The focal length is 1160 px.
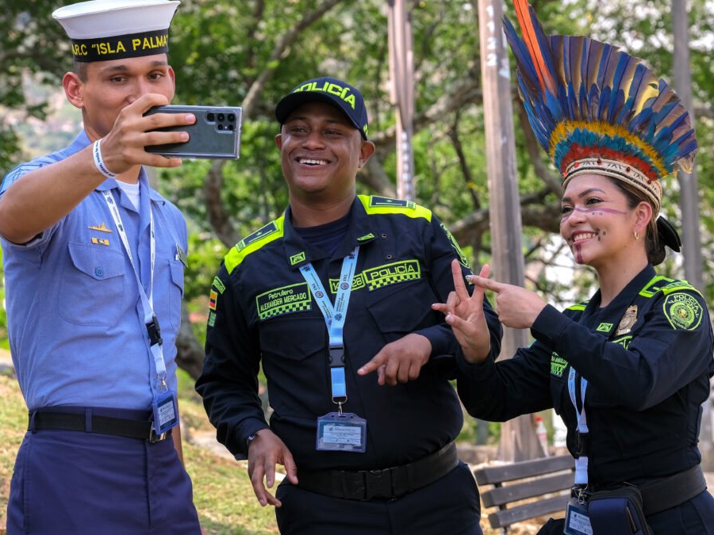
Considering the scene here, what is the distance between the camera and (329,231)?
3.81 meters

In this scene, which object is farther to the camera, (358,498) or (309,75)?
(309,75)

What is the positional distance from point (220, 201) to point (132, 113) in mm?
12252

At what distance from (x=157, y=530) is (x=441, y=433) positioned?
0.99 m

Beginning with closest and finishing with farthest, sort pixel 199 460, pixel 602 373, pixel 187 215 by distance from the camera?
pixel 602 373 < pixel 199 460 < pixel 187 215

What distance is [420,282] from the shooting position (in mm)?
3723

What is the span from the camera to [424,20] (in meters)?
18.2

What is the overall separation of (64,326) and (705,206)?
19.9 m

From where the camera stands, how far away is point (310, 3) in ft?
52.4

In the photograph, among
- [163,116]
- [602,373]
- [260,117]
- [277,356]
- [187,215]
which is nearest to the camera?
[163,116]

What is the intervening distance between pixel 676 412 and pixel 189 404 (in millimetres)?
15468

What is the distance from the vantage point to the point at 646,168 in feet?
11.4

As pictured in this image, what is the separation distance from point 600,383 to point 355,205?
44.0 inches

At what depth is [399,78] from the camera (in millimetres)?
12103

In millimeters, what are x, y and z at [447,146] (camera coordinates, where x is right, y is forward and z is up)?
(1866, 23965, 2515)

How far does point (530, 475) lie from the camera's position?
24.8 ft

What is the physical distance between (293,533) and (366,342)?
2.09 ft

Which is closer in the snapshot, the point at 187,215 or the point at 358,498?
the point at 358,498

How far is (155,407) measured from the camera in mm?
3040

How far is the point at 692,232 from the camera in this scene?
1474 cm

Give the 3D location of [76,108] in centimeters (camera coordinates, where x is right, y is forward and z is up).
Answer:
(-78, 326, 45)

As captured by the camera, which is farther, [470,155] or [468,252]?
[470,155]

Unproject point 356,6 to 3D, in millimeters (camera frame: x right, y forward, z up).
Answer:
(-6, 18223, 4106)
